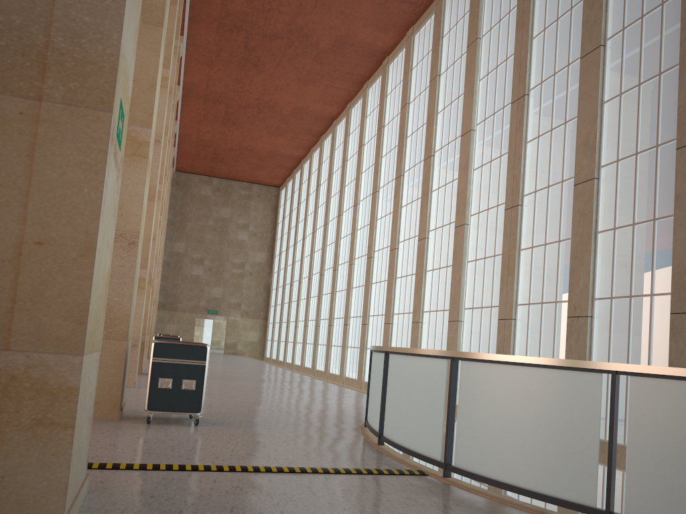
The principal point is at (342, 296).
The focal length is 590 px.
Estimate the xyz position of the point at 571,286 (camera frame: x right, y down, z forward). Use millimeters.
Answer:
(5908, -235, 15354)

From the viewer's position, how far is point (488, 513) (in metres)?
6.56

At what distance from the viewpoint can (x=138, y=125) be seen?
37.6 ft

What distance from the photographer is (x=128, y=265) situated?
11.3 m

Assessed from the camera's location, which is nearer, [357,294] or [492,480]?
[492,480]

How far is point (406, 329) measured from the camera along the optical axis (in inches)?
1016

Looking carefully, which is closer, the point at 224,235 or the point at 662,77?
the point at 662,77

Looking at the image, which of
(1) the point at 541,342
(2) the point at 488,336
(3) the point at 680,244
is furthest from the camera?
(2) the point at 488,336

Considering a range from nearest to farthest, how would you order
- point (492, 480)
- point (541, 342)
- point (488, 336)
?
point (492, 480)
point (541, 342)
point (488, 336)

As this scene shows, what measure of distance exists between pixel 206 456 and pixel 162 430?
224 cm

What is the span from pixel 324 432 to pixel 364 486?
4.32m

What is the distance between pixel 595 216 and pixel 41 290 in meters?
13.5

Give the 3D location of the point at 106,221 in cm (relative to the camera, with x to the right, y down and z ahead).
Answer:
(-217, -68, 544)

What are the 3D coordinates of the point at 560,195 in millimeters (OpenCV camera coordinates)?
(6025, -2776, 16430)

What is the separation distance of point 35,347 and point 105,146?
5.79 ft

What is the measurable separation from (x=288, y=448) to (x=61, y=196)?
19.4ft

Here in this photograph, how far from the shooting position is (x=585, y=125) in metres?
15.5

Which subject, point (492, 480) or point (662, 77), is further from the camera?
point (662, 77)

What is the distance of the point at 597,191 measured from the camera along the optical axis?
1491 cm

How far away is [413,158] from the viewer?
88.7 feet

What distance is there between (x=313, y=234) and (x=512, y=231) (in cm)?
2696

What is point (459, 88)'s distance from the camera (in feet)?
76.0

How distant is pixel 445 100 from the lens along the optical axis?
24.3 meters
